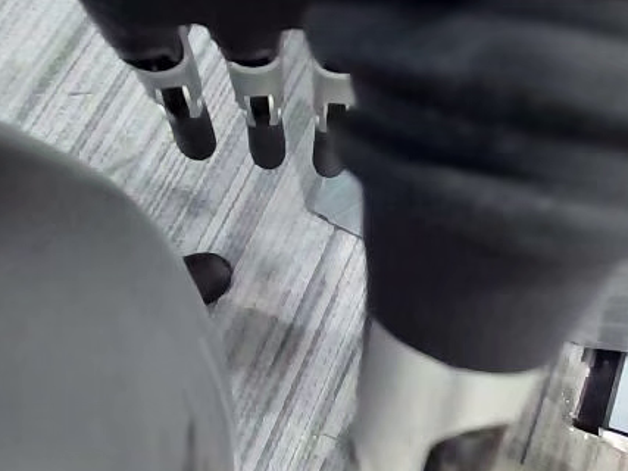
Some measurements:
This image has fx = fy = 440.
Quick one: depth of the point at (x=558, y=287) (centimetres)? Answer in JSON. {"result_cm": 5.1}
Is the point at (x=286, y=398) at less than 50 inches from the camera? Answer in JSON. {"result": true}
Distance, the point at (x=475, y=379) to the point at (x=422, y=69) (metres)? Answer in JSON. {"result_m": 0.055}
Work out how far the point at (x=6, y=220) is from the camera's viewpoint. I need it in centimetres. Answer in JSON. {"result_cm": 12.7}
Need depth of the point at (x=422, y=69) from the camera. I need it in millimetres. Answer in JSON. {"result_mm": 47}
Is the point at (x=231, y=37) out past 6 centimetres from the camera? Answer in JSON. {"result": true}
